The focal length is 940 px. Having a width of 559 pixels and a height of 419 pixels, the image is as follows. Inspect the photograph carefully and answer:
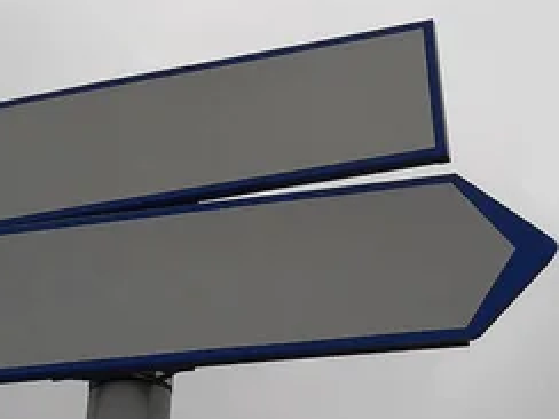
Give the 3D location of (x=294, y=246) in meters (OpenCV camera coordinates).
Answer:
(0.03, 0.07, 1.83)

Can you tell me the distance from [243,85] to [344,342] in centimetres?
66

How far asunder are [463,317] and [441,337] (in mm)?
57

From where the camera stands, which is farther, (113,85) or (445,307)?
(113,85)

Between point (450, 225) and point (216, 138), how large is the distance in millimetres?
558

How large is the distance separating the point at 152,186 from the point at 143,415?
489 mm

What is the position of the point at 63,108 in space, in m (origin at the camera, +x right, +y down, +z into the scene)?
(-0.51, -0.24, 2.21)

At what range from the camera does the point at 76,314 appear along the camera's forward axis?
189cm

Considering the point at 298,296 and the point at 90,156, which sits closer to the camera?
the point at 298,296

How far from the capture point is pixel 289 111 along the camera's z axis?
2018mm

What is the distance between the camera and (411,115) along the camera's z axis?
1.93 metres

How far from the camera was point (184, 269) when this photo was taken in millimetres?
1868

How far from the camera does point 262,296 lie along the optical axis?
70.8 inches

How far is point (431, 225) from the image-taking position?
1798mm

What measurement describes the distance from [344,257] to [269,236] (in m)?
0.16

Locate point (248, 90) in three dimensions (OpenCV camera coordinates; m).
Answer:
(-0.07, -0.26, 2.07)

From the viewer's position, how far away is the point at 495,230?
69.8 inches

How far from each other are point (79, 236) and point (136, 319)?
24cm

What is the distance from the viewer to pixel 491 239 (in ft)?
5.80

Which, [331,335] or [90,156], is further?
[90,156]

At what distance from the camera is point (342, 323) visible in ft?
5.70
